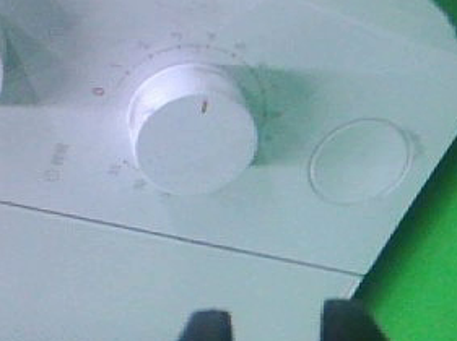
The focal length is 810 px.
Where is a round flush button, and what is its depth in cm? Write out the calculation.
Pixel: (361, 158)
Edge pixels: (311, 177), (408, 144)
Apparent span = √((408 - 311)² + (177 - 144)²) = 102 px
Physical span ≈ 3.4 cm
Distance = focal length · physical span / apparent span = 810 · 3.4 / 102 = 27.0 cm
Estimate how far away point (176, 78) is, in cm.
23.0
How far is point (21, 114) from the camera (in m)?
0.23
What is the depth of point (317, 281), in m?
0.30
